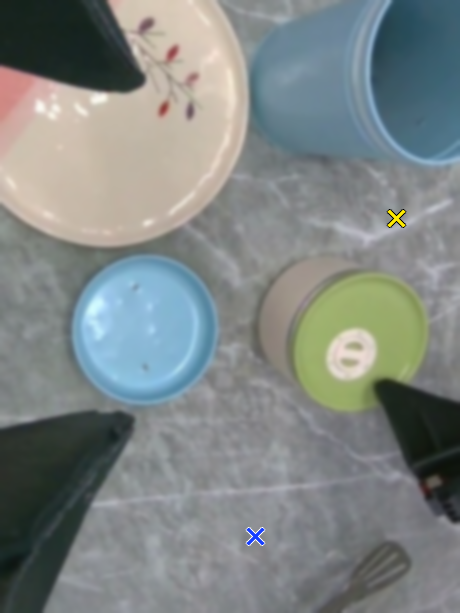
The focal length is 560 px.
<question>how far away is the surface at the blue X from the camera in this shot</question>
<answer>0.567 meters</answer>
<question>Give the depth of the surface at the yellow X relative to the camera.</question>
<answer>0.519 meters</answer>
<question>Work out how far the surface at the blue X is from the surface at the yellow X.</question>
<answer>0.335 meters</answer>
